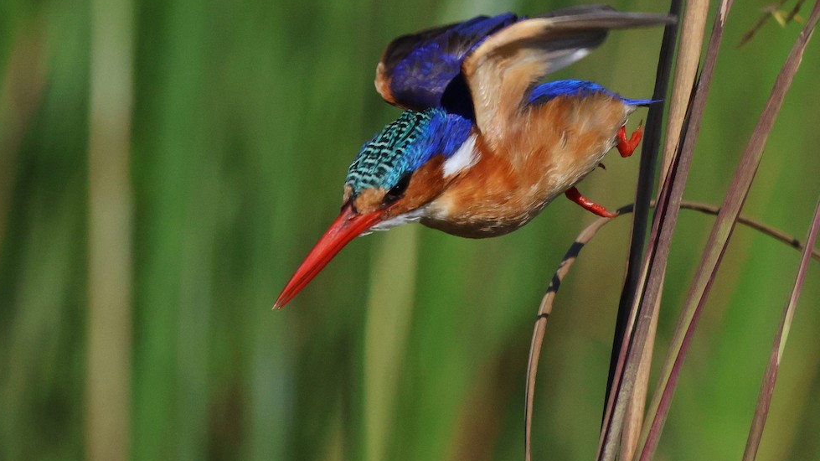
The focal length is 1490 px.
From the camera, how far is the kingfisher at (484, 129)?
About 36.6 cm
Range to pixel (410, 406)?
About 42.6 cm
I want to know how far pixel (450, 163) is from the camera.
About 37.9 cm
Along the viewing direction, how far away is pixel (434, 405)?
About 43.2 cm
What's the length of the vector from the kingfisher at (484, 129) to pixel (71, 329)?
About 18.2 cm
